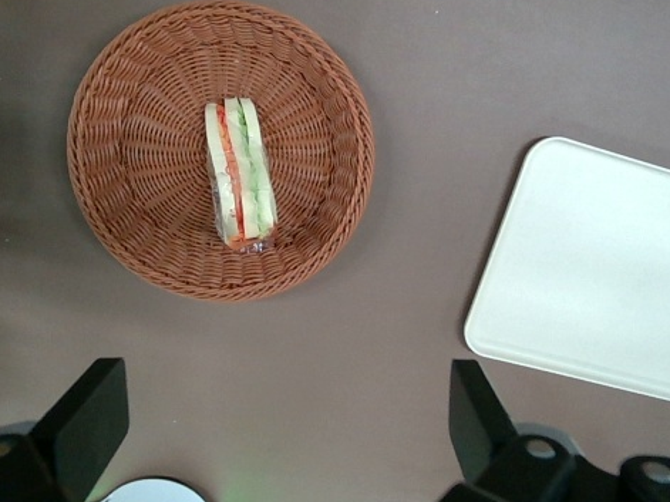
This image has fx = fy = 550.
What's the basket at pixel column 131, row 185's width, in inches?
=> About 11.6 inches across.
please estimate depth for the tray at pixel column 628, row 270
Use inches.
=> Roughly 25.0 inches.
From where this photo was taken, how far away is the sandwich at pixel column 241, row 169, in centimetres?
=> Approximately 49.9 centimetres.
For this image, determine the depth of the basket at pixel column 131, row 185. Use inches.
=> The camera is 22.7 inches from the basket at pixel column 131, row 185.
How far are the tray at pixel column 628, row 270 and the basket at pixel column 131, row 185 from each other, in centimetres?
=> That's roughly 56.3 centimetres.
